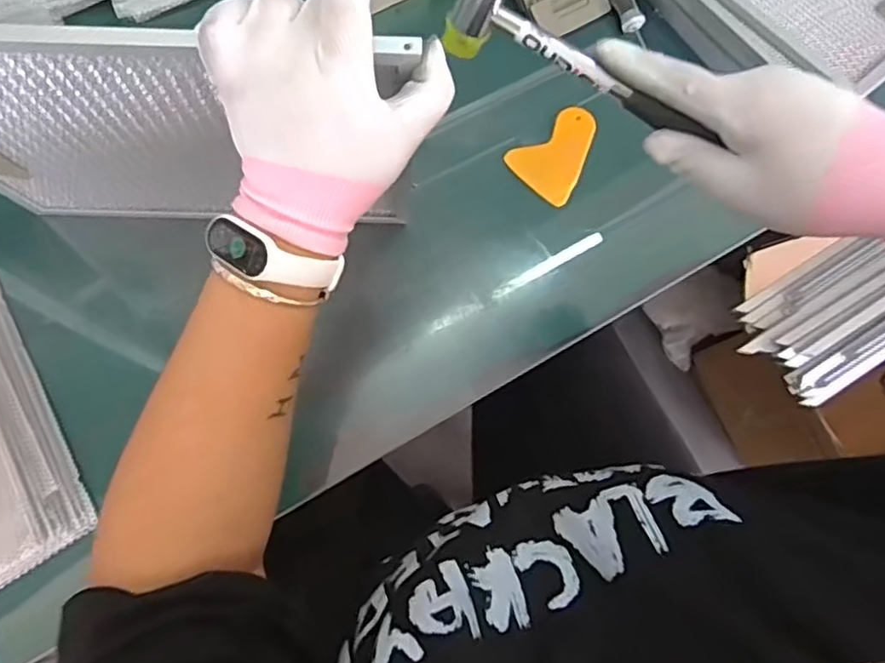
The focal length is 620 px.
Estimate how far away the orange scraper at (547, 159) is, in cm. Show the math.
Endpoints: (591, 113), (526, 187)
Physical span ≈ 9.5 cm
Apparent span = √((591 - 526)² + (187 - 113)²) = 98 px
Distance = focal length × physical span / apparent span = 620 × 9.5 / 98 = 60.1 cm
